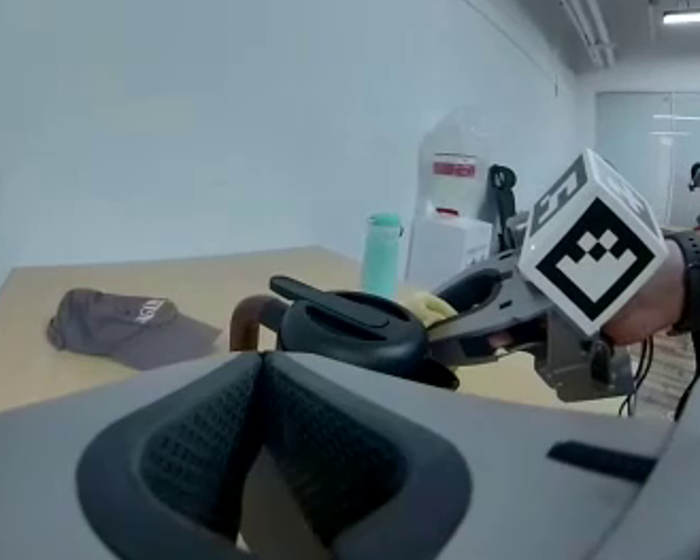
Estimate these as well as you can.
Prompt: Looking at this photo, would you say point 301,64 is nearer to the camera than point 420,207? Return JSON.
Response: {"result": true}

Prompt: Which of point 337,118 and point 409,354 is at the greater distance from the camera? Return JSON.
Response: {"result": "point 337,118"}

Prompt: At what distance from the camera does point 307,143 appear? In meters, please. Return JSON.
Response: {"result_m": 1.063}

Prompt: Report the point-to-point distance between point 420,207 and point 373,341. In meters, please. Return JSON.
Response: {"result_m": 1.536}

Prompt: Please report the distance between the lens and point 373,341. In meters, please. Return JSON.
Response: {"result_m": 0.188}

